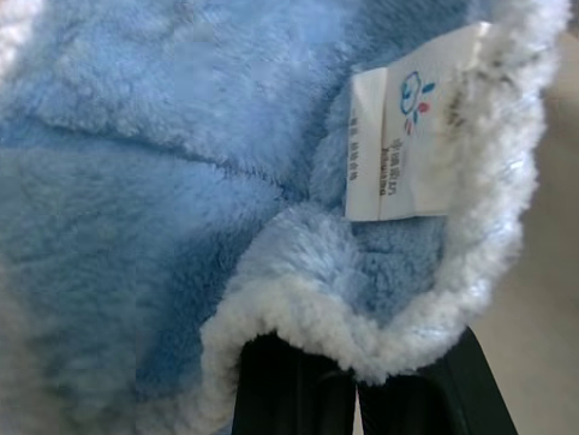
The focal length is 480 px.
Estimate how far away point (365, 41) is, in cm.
9.6
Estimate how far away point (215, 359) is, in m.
0.066
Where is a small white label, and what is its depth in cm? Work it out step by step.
Location: (404, 130)
Edge pixels: (382, 220), (422, 44)
Size in the image = √((422 - 382)² + (220 - 44)²) = 180 px
Physical size ≈ 2.9 cm
Depth = focal length × physical size / size in the image = 480 × 2.9 / 180 = 7.7 cm
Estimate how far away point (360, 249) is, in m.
0.075
